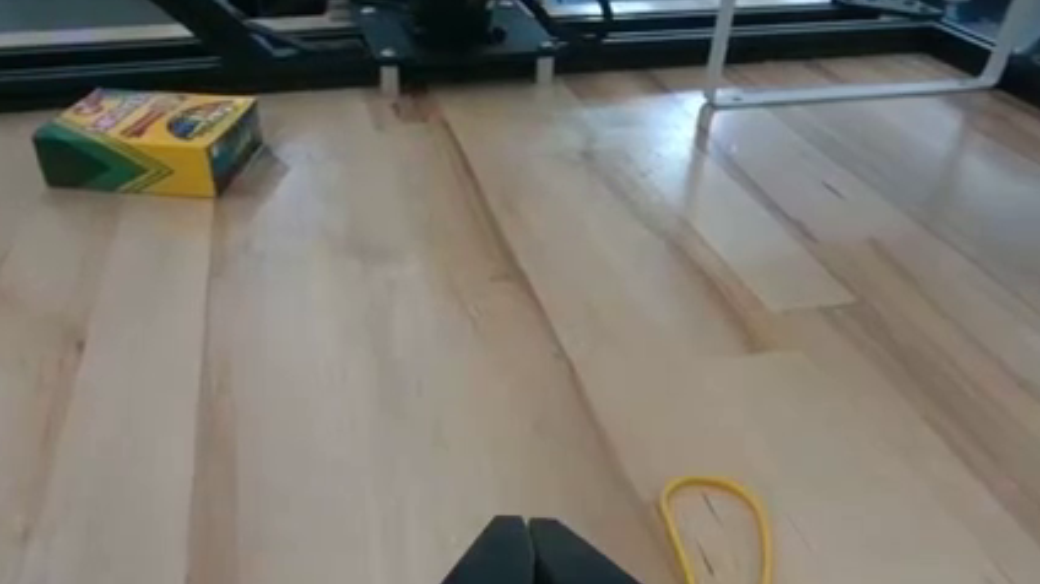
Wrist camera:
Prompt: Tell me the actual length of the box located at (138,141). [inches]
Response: 4.4 in

